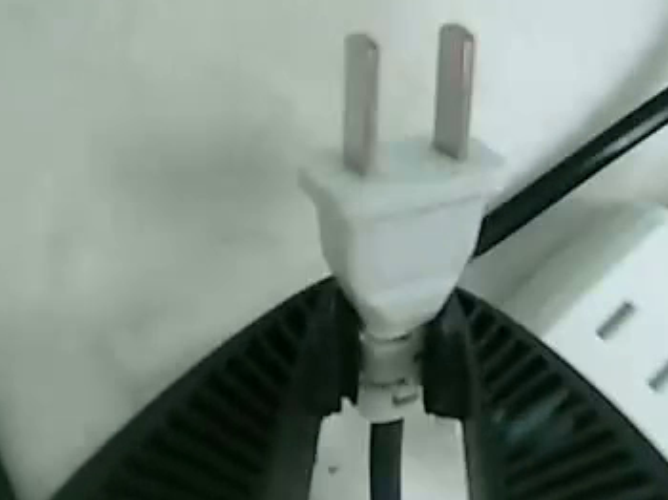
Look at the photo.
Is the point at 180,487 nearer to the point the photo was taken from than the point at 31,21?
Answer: Yes
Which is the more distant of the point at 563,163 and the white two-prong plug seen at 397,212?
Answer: The point at 563,163
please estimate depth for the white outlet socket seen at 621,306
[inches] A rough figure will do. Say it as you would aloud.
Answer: Five inches
